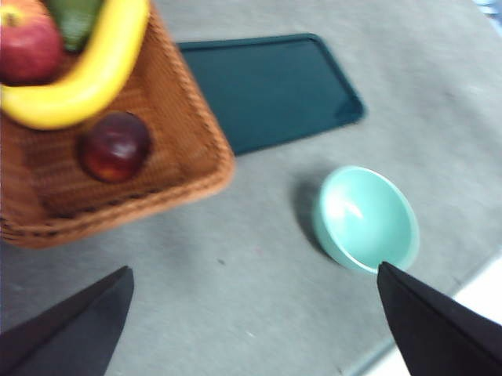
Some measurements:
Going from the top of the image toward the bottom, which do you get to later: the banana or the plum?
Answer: the plum
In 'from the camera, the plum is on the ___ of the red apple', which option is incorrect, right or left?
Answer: left
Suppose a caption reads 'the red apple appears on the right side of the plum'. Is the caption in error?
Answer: yes
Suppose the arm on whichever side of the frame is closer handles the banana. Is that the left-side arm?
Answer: yes
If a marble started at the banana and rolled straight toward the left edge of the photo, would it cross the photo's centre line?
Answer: no
